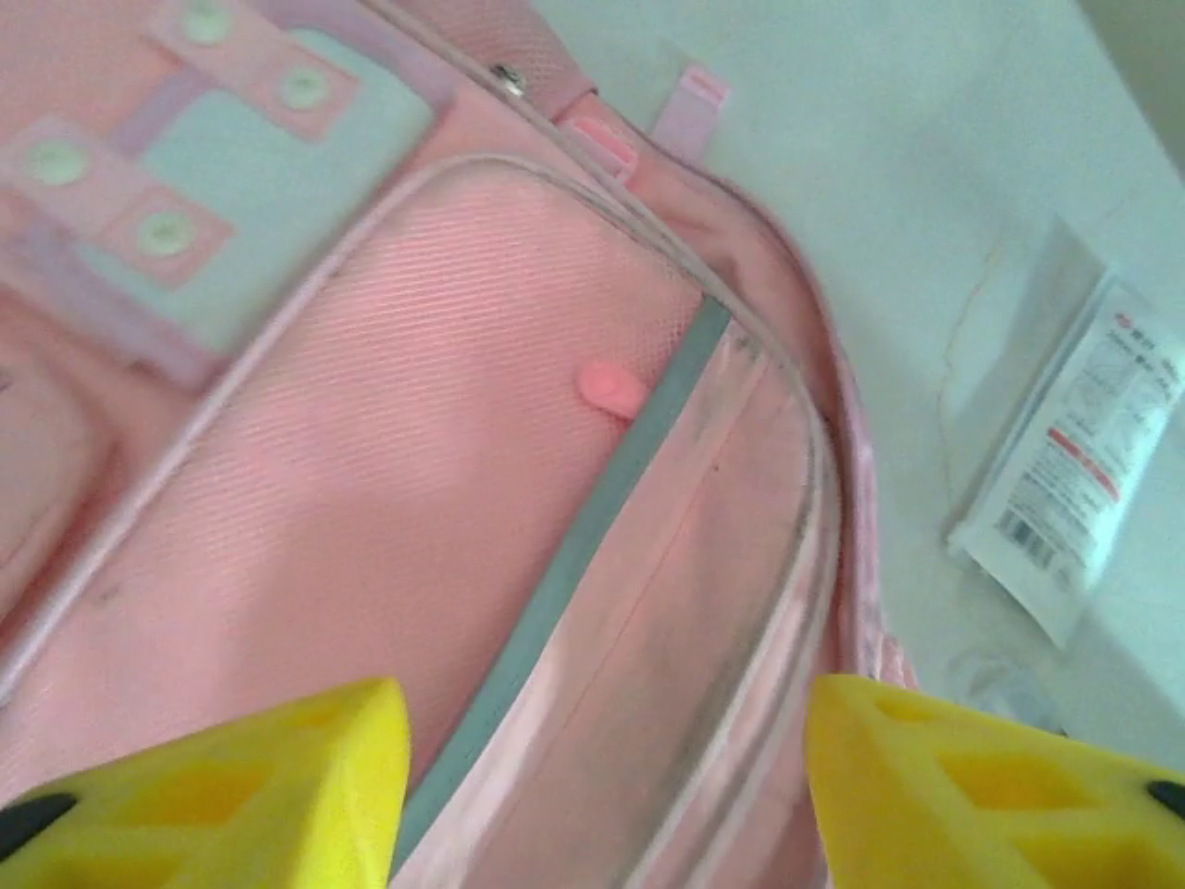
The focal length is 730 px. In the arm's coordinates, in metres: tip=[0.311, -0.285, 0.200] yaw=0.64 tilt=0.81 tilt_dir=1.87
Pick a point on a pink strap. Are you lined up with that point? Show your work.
Pink strap: at (686, 128)
Where the gripper would land, going straight down: (478, 696)
Gap right in the picture ≈ 0.108 m
Gap up in the picture ≈ 0.265 m
Picture right, in the arm's axes = (cos(yaw), sin(yaw)) = (cos(0.64), sin(0.64)) = (0.802, 0.597)
Picture up, in the arm's axes = (-sin(yaw), cos(yaw)) = (-0.597, 0.802)
Move = gap right * picture right + gap up * picture up = 0.108 * (0.802, 0.597) + 0.265 * (-0.597, 0.802) = (-0.072, 0.277) m
Target = tip + move = (0.311, -0.285) + (-0.072, 0.277) = (0.239, -0.008) m
Length of the move = sqrt((-0.072)^2 + 0.277^2) = 0.286 m
Lined up (within 0.02 m)? 0.286 >= 0.02, so no
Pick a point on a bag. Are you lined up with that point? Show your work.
Bag: at (410, 378)
Where the gripper would land, going straight down: (478, 696)
Gap right in the picture ≈ -0.022 m
Gap up in the picture ≈ 0.081 m
Picture right, in the arm's axes = (cos(yaw), sin(yaw)) = (cos(0.64), sin(0.64)) = (0.802, 0.597)
Picture up, in the arm's axes = (-sin(yaw), cos(yaw)) = (-0.597, 0.802)
Move = gap right * picture right + gap up * picture up = -0.022 * (0.802, 0.597) + 0.081 * (-0.597, 0.802) = (-0.066, 0.052) m
Target = tip + move = (0.311, -0.285) + (-0.066, 0.052) = (0.245, -0.233) m
Length of the move = sqrt((-0.066)^2 + 0.052^2) = 0.084 m
Lined up (within 0.02 m)? 0.084 >= 0.02, so no
